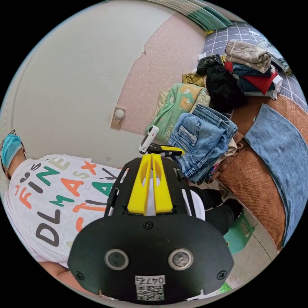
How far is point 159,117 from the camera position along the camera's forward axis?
726mm

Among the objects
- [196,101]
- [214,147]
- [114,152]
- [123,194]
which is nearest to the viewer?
[123,194]

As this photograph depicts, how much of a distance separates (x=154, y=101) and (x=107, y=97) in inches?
16.19

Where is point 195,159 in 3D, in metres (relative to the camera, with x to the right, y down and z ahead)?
(0.180, 0.015, 0.381)

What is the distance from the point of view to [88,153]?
0.71 m

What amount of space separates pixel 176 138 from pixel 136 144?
46.8cm

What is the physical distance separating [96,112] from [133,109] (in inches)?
12.10

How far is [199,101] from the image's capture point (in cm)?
50.1

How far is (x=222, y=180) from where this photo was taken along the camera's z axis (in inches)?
16.61

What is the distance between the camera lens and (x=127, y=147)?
2.766 ft

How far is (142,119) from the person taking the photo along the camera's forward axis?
767mm

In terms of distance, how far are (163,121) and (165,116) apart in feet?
0.15

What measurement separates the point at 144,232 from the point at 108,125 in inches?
31.89

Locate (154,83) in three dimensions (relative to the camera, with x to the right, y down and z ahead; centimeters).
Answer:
(-1.4, -63.5, 64.0)

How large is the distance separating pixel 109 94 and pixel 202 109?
2.228ft

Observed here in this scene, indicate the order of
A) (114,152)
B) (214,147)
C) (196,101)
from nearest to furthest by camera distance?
(214,147) < (196,101) < (114,152)

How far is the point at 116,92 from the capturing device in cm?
57.8

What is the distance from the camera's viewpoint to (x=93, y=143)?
695mm

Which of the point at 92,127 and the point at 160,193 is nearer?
the point at 160,193

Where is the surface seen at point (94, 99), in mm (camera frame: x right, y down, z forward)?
(-490, -450, 533)

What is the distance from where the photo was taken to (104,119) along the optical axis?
0.65 metres

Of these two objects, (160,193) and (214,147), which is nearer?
(160,193)

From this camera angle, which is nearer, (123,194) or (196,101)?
(123,194)
